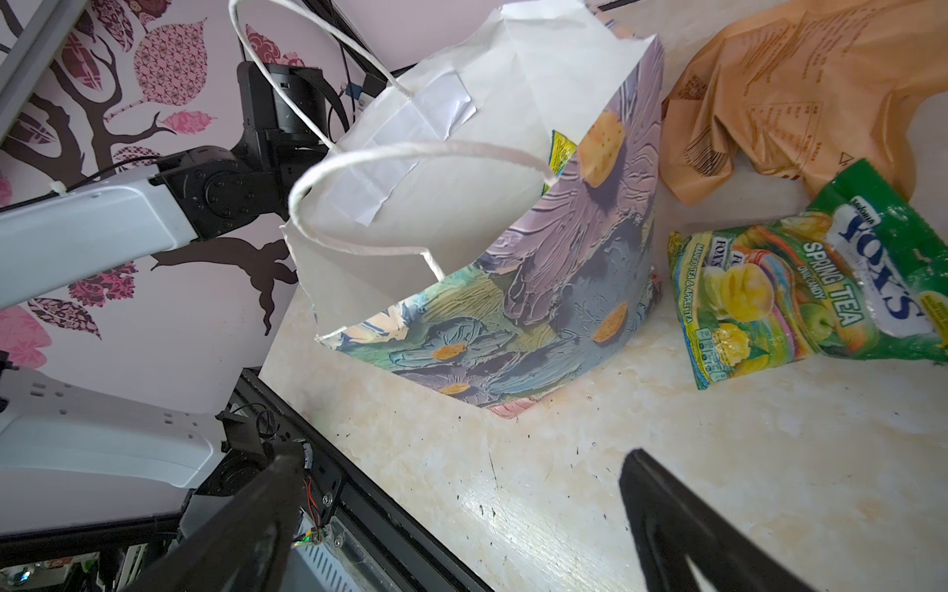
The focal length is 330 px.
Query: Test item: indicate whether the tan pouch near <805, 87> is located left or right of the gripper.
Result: It's right for the tan pouch near <805, 87>.
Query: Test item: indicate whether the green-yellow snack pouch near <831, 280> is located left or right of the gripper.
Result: It's right for the green-yellow snack pouch near <831, 280>.
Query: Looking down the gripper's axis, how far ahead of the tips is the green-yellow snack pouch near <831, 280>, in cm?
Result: The green-yellow snack pouch near <831, 280>: 14 centimeters.
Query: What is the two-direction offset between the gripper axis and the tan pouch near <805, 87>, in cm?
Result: Move the gripper 27 centimeters right and 10 centimeters up.
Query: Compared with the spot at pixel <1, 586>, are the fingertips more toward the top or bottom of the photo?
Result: The fingertips are nearer the top of the photo than the spot at pixel <1, 586>.
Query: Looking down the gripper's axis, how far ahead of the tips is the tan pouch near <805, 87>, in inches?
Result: Around 9 inches to go.
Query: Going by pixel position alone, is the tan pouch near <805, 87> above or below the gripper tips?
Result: The tan pouch near <805, 87> appears above the gripper tips in the image.
